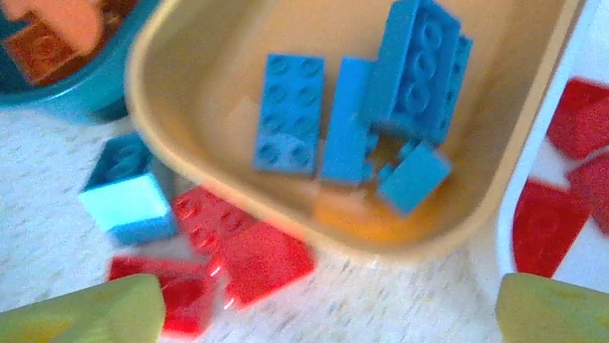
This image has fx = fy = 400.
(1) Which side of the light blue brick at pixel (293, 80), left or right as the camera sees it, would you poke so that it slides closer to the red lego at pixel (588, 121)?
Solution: left
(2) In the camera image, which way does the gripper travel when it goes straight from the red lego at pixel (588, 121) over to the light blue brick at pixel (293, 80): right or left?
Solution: left
